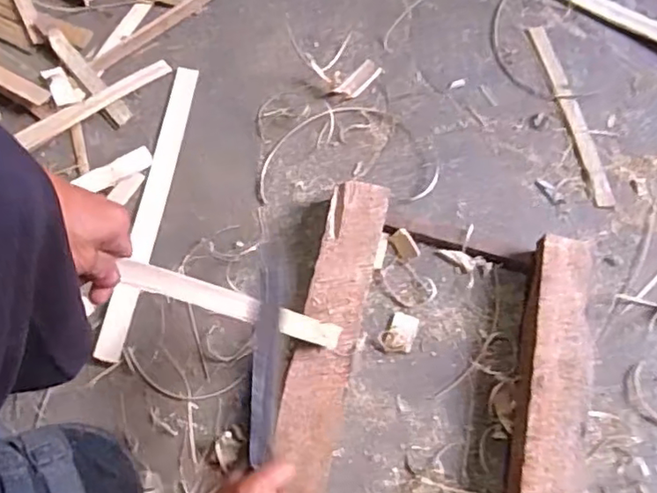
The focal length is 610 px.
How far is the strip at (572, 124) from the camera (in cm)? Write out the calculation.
Edges: (536, 27), (608, 208)
True size: about 23.5 cm
Size in the image = sqrt((608 - 536)^2 + (208 - 27)^2) = 195 px
Depth = focal length * true size / size in the image = 610 * 23.5 / 195 = 73.5 cm
